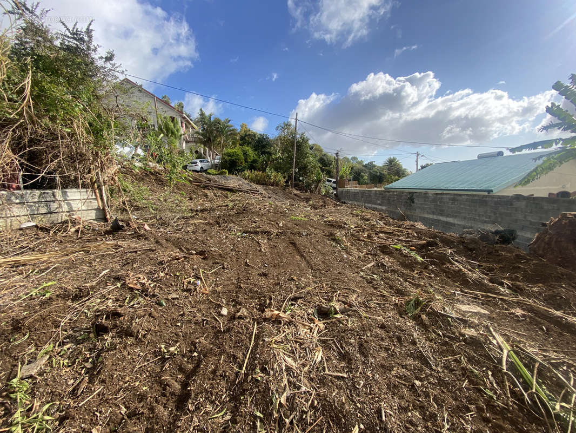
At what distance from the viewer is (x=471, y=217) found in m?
5.31

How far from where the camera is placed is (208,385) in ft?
3.95

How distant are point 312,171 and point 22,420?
13.7m

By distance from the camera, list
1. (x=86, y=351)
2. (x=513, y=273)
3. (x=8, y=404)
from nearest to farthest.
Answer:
(x=8, y=404)
(x=86, y=351)
(x=513, y=273)

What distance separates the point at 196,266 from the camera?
2.38 m

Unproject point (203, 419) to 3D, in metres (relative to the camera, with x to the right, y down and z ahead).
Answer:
(-0.43, 1.04, 1.06)

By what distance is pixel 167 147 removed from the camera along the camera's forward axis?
18.5ft

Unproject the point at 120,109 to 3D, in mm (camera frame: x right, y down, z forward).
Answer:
(-3285, -2100, 4016)

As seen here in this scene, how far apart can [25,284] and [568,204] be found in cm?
726

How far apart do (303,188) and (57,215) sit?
38.8ft

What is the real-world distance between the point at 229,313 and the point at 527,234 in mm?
5659

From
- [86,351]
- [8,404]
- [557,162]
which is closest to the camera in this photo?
[8,404]

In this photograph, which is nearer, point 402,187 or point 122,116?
point 122,116

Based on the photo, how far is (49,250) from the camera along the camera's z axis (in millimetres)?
2461

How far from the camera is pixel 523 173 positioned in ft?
20.7

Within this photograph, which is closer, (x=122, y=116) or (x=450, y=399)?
(x=450, y=399)

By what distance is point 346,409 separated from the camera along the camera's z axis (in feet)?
3.68

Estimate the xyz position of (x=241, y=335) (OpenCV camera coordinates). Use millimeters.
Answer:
(-344, 886, 1525)

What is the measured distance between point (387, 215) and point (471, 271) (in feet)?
17.7

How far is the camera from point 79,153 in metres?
3.18

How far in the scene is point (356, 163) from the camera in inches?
1642

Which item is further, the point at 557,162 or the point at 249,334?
the point at 557,162

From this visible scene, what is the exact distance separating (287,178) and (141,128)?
33.0 ft
